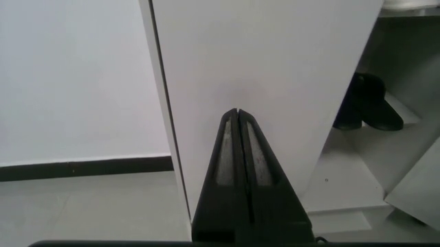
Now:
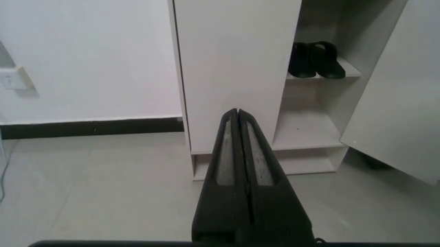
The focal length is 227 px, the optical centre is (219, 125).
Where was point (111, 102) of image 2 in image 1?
[89, 141]
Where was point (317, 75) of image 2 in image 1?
[363, 125]
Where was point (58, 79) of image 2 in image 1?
[20, 117]
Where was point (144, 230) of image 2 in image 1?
out of view
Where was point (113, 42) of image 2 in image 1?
[86, 73]
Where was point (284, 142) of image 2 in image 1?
[309, 200]
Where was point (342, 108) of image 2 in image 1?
[386, 157]
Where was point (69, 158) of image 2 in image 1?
[38, 210]
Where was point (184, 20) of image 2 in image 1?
[171, 70]
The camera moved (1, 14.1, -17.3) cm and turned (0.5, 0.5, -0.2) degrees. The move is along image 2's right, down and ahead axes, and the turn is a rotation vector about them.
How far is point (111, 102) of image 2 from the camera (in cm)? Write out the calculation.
In image 1: (89, 141)
Lens distortion: small
With the camera's turn undone = (89, 141) rotated by (-0.5, -0.5, 0.2) degrees = (86, 143)
Parallax in y = 143 - 102 = 41 px
Pixels from centre = 143 - 125 = 18 px
Depth = (focal length * move down - pixels from centre * move ahead) / parallax = (227 * 14.1 - 18 * (-17.3)) / 41 = (3200.7 - (-311.4)) / 41 = 3512.1 / 41 = 85.7 cm
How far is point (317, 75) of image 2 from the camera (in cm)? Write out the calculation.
In image 1: (363, 125)
Lens distortion: small
With the camera's turn undone = (363, 125) rotated by (-0.5, -0.5, 0.2) degrees = (360, 127)
Parallax in y = 127 - 75 = 52 px
Pixels from centre = 127 - 125 = 2 px
Depth = (focal length * move down - pixels from centre * move ahead) / parallax = (227 * 14.1 - 2 * (-17.3)) / 52 = (3200.7 - (-34.6)) / 52 = 3235.3 / 52 = 62.2 cm
